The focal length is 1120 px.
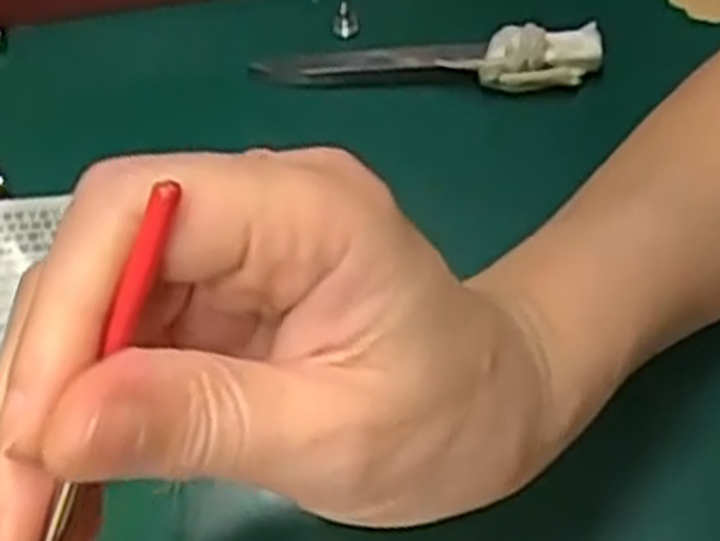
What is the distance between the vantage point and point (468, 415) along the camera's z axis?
198mm

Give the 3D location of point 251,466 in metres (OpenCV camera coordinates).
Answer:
(-0.017, 0.031, 0.178)

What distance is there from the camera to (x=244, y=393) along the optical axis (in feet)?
0.576

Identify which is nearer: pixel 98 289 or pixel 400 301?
pixel 98 289

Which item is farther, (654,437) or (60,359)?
(654,437)

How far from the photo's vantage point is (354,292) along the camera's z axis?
0.604ft

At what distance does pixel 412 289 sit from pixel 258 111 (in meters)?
0.182

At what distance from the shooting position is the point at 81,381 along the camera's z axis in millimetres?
160

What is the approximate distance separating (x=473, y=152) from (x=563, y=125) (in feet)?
0.098

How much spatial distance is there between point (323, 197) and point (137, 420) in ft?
0.149

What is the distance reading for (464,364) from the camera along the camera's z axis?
0.198 m

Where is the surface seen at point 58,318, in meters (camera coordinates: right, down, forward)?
(-0.043, 0.007, 0.164)

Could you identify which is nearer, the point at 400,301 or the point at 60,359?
the point at 60,359

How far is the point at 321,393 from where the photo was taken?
7.17 inches

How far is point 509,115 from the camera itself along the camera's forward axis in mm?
348

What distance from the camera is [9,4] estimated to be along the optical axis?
364 millimetres

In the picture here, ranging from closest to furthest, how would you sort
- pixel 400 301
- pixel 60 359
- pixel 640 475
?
pixel 60 359, pixel 400 301, pixel 640 475

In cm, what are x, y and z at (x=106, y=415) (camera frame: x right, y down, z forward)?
(-3.5, 2.0, 15.8)

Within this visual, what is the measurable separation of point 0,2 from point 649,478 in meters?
0.248

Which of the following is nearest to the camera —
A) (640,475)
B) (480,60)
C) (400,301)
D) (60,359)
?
(60,359)

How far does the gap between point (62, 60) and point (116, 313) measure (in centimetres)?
22.1

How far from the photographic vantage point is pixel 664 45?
0.357m
